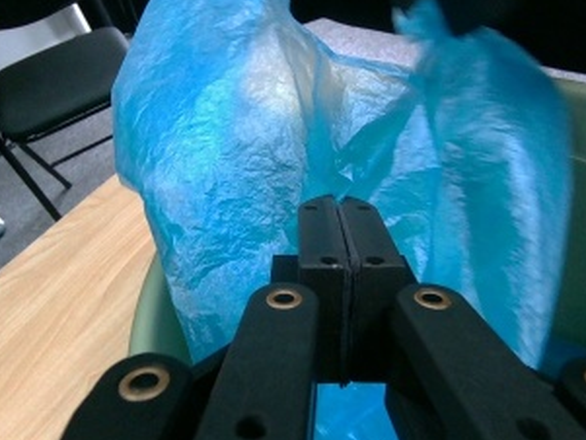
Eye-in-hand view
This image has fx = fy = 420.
Depth to the spot at pixel (279, 67), please. Report lengths in cm. Round it.
Answer: 16 cm.
By what amount is the spot at pixel (20, 211) deeper than the spot at pixel (470, 178), in cm? Round it.
Answer: 129 cm.
The spot at pixel (32, 283) and the spot at pixel (213, 254): which of them is farther from the lens?
Answer: The spot at pixel (32, 283).
depth check: the spot at pixel (55, 324) vs the spot at pixel (415, 162), which is farther
Answer: The spot at pixel (55, 324).
How far off is the spot at pixel (55, 324) from the spot at pixel (279, 67), in cm? Round it.
Answer: 34 cm.
